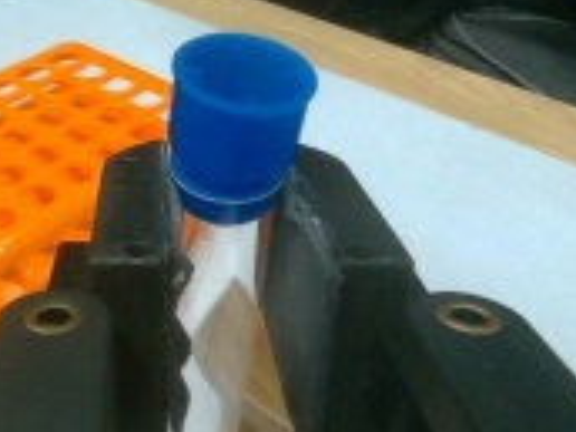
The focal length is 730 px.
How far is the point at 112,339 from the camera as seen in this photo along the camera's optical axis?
0.07 meters

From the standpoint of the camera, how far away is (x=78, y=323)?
0.07 meters

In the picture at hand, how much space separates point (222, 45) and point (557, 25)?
2126 mm

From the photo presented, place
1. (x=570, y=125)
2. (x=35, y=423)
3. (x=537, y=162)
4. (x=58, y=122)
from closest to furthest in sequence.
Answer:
1. (x=35, y=423)
2. (x=58, y=122)
3. (x=537, y=162)
4. (x=570, y=125)

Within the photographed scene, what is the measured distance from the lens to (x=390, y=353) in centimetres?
7.7

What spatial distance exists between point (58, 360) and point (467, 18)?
210.5cm

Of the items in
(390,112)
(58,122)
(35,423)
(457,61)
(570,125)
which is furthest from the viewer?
(457,61)

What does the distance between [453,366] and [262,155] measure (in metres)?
0.03

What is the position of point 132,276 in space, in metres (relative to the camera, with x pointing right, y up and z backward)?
(-0.015, -0.006, -0.071)

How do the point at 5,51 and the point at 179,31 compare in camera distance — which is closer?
the point at 5,51

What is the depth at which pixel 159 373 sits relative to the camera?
0.257 feet

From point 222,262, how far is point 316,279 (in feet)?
0.04

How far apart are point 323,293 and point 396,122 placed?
390mm

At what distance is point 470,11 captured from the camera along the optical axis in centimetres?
206.0

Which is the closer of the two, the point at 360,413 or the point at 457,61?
the point at 360,413

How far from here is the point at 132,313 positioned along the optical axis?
0.07 meters

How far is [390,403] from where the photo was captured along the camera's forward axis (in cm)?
7.9

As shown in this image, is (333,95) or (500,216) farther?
(333,95)

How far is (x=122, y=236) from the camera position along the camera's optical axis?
0.244 feet

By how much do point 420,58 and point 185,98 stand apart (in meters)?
0.52

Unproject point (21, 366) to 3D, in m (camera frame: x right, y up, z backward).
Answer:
(-0.023, -0.013, -0.060)

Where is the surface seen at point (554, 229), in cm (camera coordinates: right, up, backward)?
(12.8, -0.6, -39.2)

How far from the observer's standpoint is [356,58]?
1.829 ft
